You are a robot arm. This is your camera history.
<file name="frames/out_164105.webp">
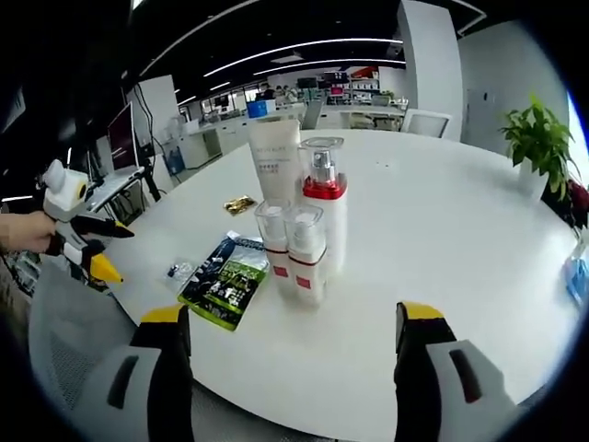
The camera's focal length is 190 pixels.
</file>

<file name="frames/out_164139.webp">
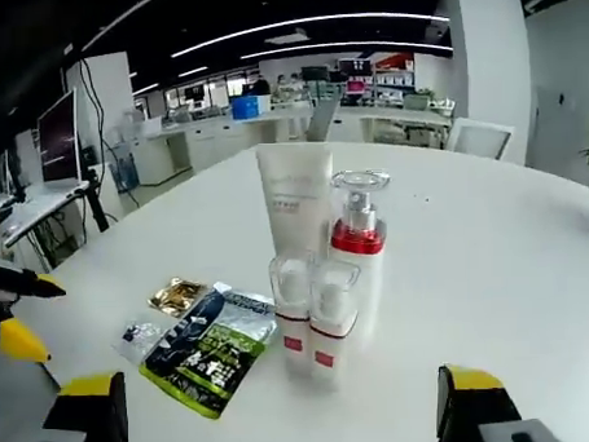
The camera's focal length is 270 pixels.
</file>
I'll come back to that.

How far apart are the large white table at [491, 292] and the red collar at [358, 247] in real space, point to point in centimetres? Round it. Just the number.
24
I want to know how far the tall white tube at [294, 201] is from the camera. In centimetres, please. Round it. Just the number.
20
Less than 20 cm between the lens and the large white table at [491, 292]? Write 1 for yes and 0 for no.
0
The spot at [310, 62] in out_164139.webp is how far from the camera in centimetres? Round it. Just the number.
520
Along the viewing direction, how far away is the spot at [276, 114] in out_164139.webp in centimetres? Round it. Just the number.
283
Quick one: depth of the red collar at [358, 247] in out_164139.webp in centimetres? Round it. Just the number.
18
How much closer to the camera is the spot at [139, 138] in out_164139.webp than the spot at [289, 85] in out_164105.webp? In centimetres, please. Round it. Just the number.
161
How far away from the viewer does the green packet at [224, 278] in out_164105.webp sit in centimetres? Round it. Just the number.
25
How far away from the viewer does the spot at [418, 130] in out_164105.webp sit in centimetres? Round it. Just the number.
89
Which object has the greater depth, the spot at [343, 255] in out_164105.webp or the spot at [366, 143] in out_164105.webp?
spot at [366, 143] in out_164105.webp
